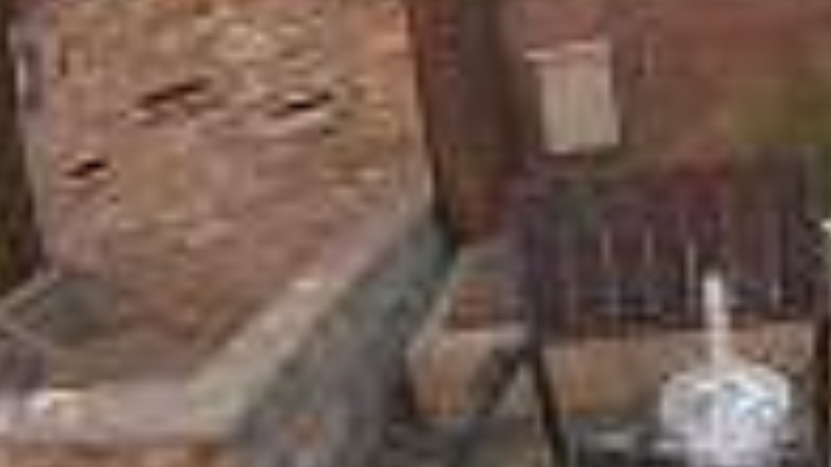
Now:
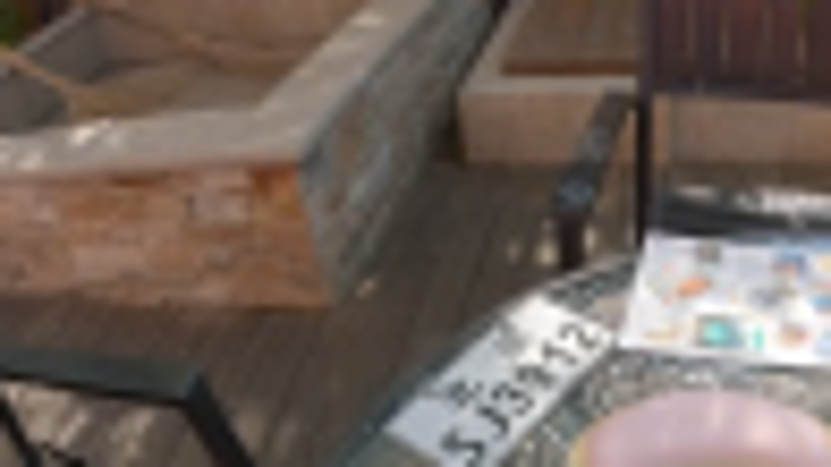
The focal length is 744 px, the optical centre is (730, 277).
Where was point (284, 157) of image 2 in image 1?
[216, 433]
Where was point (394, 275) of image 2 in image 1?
out of view
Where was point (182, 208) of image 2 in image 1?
out of view
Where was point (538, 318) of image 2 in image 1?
out of view
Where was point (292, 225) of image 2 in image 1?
out of view
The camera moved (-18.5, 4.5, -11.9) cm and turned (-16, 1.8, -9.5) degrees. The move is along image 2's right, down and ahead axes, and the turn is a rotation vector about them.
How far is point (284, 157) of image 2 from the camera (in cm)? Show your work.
Same point in image 1: (216, 433)
Lens distortion: too large to triangulate
Depth ~ 137.4 cm
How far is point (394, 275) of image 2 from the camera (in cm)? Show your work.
Same point in image 1: out of view, so can't triangulate
Depth ~ 176.7 cm
